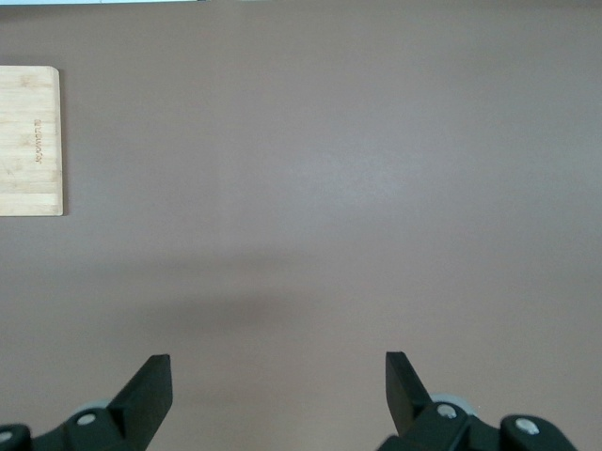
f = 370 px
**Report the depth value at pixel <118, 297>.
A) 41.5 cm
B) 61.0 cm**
B) 61.0 cm

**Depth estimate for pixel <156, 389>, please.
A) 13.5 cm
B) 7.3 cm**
A) 13.5 cm

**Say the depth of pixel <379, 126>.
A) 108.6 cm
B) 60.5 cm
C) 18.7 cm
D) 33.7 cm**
B) 60.5 cm

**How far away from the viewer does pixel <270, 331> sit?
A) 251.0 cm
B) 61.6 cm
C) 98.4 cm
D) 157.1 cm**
B) 61.6 cm

